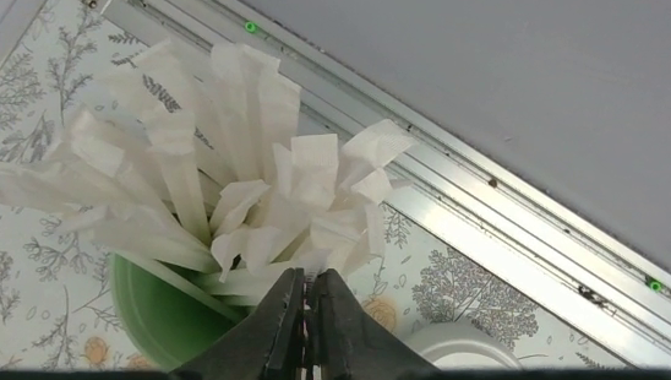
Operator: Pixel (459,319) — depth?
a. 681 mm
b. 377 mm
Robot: b.
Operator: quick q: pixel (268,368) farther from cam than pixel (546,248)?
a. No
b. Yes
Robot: a.
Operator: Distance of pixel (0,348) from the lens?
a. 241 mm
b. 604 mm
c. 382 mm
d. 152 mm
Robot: c.
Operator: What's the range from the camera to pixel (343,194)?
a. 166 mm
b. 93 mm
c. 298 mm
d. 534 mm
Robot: a.
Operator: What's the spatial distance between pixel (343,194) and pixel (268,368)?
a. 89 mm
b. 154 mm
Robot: a.
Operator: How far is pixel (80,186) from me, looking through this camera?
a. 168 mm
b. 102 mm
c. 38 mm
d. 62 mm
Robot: a.
